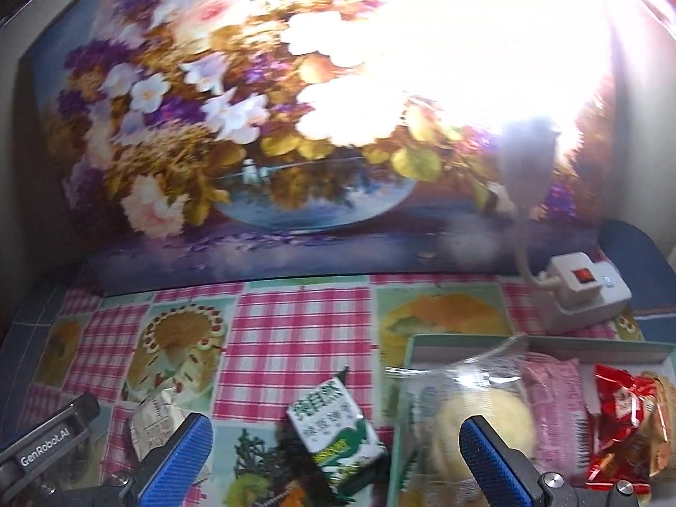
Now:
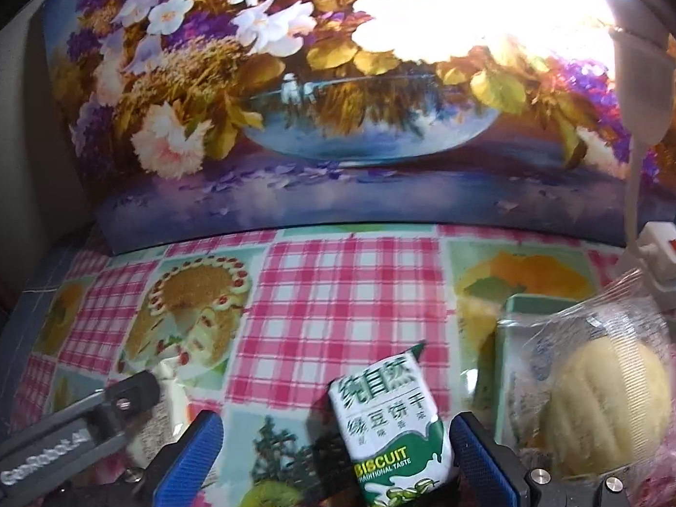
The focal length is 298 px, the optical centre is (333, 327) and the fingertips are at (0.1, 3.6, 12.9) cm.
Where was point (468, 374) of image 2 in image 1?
[385, 393]
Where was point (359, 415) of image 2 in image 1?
[309, 424]
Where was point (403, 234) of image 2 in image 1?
[342, 285]
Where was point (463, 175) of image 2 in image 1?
[389, 235]
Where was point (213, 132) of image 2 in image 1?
[191, 203]
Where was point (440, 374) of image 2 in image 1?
[365, 393]
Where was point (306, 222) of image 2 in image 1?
[268, 276]
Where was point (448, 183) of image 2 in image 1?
[377, 242]
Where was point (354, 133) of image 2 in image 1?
[301, 208]
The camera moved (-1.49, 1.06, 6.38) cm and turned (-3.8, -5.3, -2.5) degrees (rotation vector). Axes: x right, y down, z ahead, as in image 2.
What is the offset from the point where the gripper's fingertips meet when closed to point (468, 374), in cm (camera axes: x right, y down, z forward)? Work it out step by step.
Same point in image 1: (385, 393)
Lens distortion: too large to triangulate
Depth ≈ 14.2 cm
Right of the camera ≈ 7.0 cm
Down from the camera ≈ 2.5 cm
From the fingertips = (right, down, depth) - fingertips = (7.0, 2.5, 14.2) - (0.1, 3.6, 12.9) = (6.9, -1.1, 1.3) cm
Between the fingers? no
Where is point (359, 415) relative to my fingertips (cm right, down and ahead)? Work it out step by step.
Same point in image 1: (309, 424)
Lens distortion: too large to triangulate
Depth ≈ 12.0 cm
Right of the camera ≈ 1.1 cm
Down from the camera ≈ 3.7 cm
From the fingertips = (right, down, depth) - fingertips = (1.1, 3.7, 12.0) - (0.1, 3.6, 12.9) = (1.0, 0.1, -0.9) cm
Between the fingers? yes
